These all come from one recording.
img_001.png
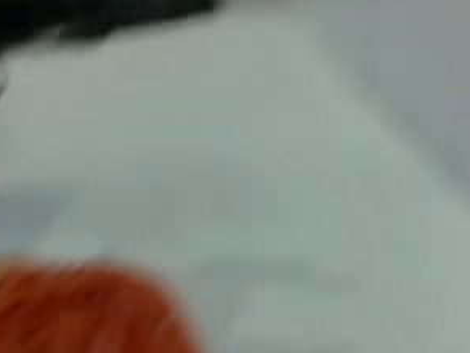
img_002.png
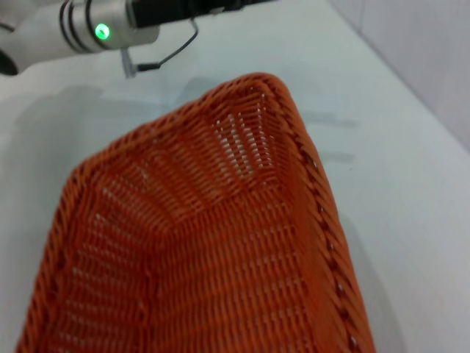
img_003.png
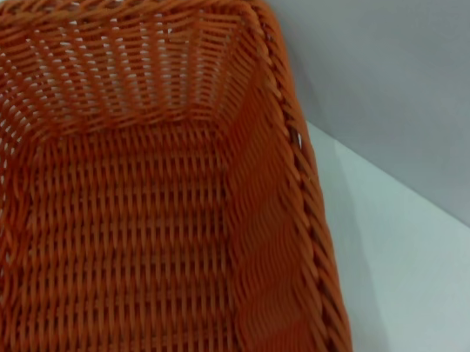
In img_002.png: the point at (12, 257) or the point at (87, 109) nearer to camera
the point at (12, 257)
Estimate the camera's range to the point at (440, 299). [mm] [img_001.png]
roughly 527 mm
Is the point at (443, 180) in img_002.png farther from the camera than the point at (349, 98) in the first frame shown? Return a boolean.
false
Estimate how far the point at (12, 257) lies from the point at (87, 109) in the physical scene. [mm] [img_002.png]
roughly 250 mm
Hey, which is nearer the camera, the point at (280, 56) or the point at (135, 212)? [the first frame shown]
the point at (135, 212)
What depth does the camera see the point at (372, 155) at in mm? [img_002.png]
roughly 493 mm
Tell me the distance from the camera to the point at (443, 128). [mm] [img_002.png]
roughly 520 mm
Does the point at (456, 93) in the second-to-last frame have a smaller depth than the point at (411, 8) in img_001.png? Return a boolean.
true
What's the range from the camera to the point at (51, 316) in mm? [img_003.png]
roughly 310 mm
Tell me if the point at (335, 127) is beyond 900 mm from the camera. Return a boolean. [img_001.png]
false
